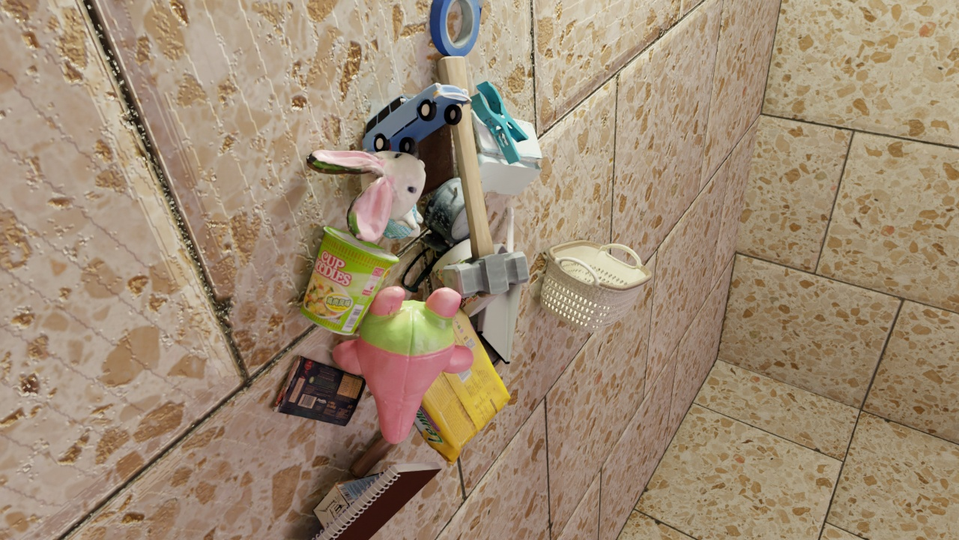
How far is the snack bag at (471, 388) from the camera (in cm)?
105.5
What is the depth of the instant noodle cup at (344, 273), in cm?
83.3
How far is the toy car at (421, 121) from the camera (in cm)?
81.7
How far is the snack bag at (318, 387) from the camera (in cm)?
91.4
